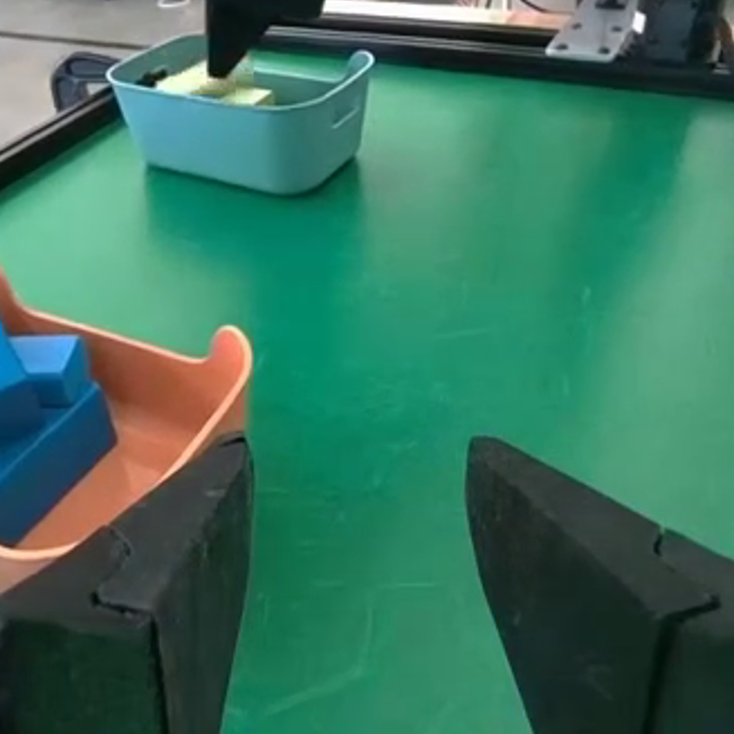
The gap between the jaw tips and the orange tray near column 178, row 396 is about 17.2 centimeters.
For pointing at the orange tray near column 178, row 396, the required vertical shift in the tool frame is down.
